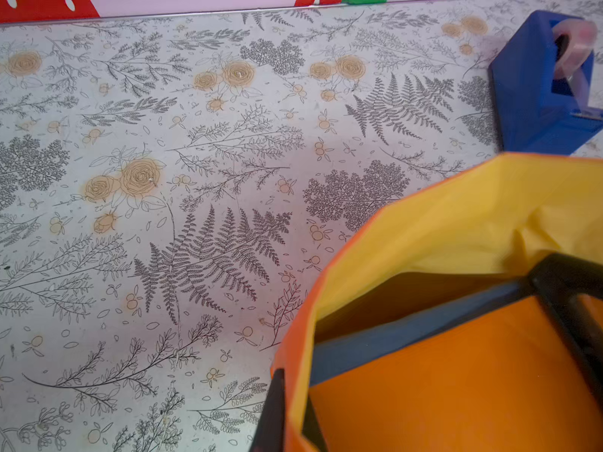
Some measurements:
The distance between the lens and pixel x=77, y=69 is 29.5 centimeters.
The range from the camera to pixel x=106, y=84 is 29.1 centimeters.
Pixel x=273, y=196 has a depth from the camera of 26.0 centimeters.
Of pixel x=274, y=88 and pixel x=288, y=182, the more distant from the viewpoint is pixel x=274, y=88.
